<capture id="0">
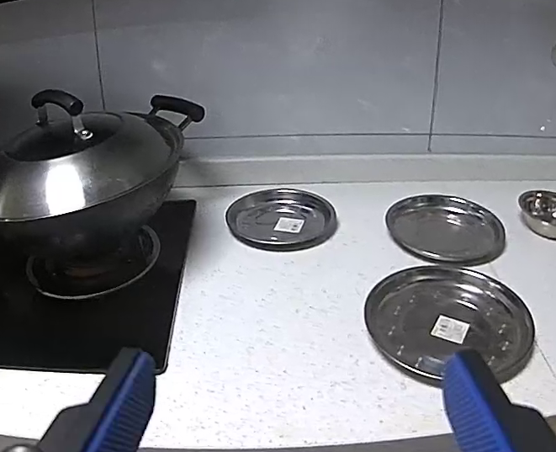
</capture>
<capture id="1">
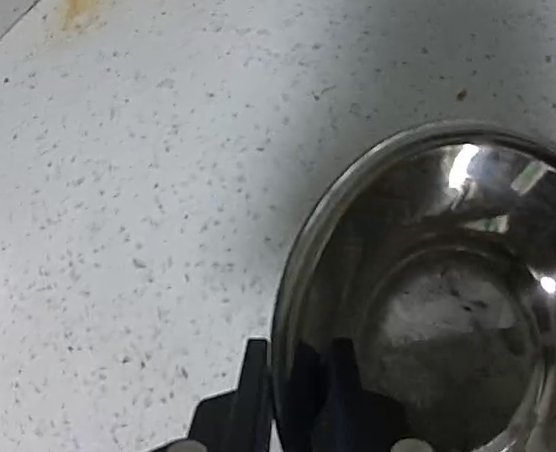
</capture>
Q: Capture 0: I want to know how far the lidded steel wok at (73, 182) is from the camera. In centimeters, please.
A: 58.7
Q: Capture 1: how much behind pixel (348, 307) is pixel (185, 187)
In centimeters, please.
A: 3.7
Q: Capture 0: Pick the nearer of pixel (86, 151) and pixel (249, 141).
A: pixel (86, 151)
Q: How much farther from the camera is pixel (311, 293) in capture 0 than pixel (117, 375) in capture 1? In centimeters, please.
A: 51.6
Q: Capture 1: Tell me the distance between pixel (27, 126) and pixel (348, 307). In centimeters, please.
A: 15.5
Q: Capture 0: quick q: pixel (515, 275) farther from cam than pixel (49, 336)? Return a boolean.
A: True
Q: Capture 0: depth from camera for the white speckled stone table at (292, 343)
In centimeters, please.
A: 60.5
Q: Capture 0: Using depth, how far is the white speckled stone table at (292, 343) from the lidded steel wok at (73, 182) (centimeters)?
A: 32.6
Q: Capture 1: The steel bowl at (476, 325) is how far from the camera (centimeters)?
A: 15.1
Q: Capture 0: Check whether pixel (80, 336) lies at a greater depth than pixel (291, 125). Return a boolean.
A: False
